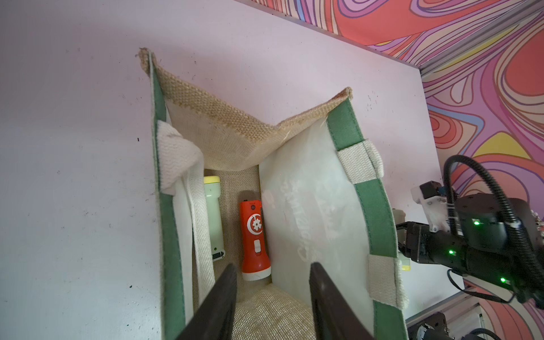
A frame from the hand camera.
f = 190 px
<question>The boxy tan jute tote bag seen at (235, 138) is less than 0.4 meters from camera, true? Answer yes or no.</question>
<answer>Yes.</answer>
<question>Estimate the camera's range to the surface at (111, 220). In meters, please. No need to be exact. Reply in plain English.</question>
<answer>Maybe 0.27 meters.</answer>
<question>Determine the distance from the surface at (413, 327) to the boxy tan jute tote bag seen at (235, 138). In meters, please. No need to be exact. Reply in plain English.</question>
<answer>0.62 meters or so.</answer>
